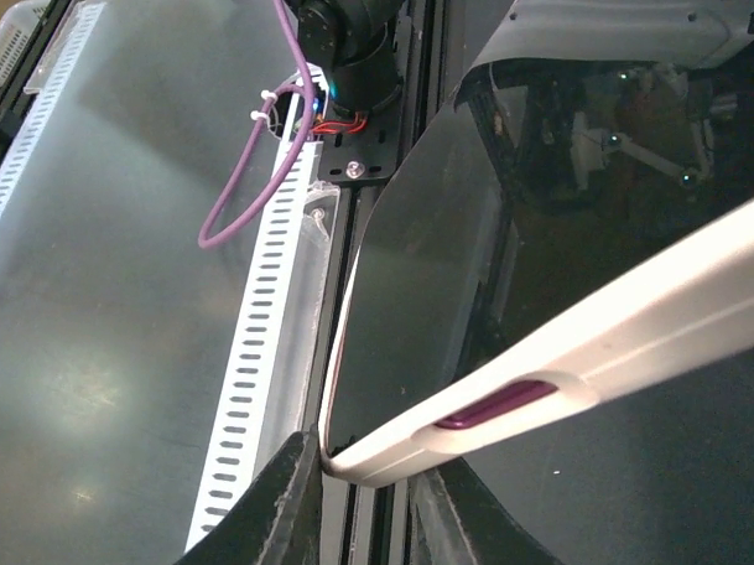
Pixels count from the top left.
Ignoring the half of the frame that the slotted white strip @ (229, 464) is in, which half remains to look at, left or right?
A. right
B. left
=> A. right
If the phone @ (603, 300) and the slotted white strip swapped places, would the phone end up farther from the camera than it is now?
A. no
B. yes
=> B. yes
If the camera's far clipping plane were pulled steadily inward, which of the slotted white strip or the phone would get clipped first?
A. the slotted white strip
B. the phone
=> A. the slotted white strip
A gripper heading camera-left to come level with the slotted white strip halts here. Which error is this, overshot or stopped short?
A. overshot
B. stopped short
=> B. stopped short
Which half of the frame is the worse place to drop a tool that must not touch the phone, left or right?
A. left
B. right
=> B. right
Taking max over x of the image's centre point and the phone, which would be picked, the object or the centre?
A. the centre
B. the object
=> B. the object
